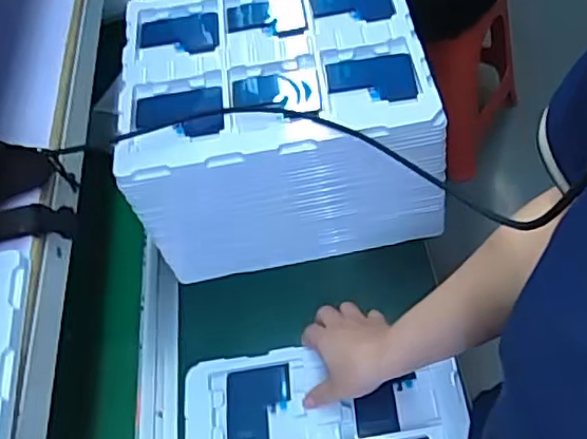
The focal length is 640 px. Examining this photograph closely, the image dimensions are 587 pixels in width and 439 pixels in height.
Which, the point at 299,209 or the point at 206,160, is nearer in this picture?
the point at 206,160

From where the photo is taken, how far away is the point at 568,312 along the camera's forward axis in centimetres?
27.4

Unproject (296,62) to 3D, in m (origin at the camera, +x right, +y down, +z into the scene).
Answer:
(0.004, -0.167, 0.680)

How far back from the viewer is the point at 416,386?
64.4 centimetres

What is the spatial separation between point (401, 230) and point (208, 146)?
0.248 m

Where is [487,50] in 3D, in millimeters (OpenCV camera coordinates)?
(500, -439, 1598)

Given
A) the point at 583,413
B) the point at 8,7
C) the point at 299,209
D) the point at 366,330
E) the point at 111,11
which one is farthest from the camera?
the point at 111,11

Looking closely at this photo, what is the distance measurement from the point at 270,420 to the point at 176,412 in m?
0.102

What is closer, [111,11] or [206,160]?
[206,160]

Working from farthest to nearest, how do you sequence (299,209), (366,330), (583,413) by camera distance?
1. (299,209)
2. (366,330)
3. (583,413)

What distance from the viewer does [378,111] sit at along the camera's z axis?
0.617m

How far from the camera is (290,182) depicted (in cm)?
65.0

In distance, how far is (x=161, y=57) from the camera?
0.723m

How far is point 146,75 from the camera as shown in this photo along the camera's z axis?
2.322ft

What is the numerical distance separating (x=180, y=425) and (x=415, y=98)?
407 millimetres

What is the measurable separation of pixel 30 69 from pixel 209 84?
1.359 ft

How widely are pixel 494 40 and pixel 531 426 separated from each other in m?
1.451

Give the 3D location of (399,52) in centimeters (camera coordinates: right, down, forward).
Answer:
(11.2, -17.7, 66.4)

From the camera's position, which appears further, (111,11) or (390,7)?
(111,11)

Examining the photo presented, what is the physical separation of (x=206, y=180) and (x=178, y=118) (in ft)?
0.233

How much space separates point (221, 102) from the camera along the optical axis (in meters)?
0.653

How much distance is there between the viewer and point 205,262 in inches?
29.38

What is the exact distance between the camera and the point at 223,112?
643 mm
